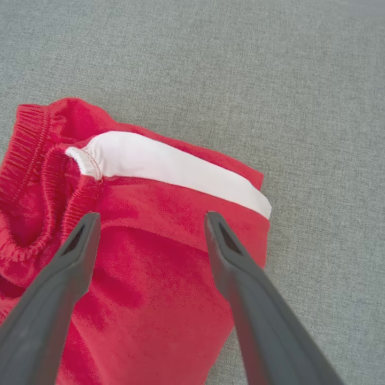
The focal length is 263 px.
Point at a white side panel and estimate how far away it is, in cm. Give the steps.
Location: (171, 170)
Edge pixels: (72, 146), (255, 188)
Apparent size = sqrt((255 - 72)^2 + (188 - 146)^2) = 188 px
True size: about 11.0 cm
Distance from the camera = focal length * true size / apparent size = 263 * 11.0 / 188 = 15.4 cm
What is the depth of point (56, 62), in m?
0.20
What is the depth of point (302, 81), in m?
0.19
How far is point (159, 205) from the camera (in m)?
0.15
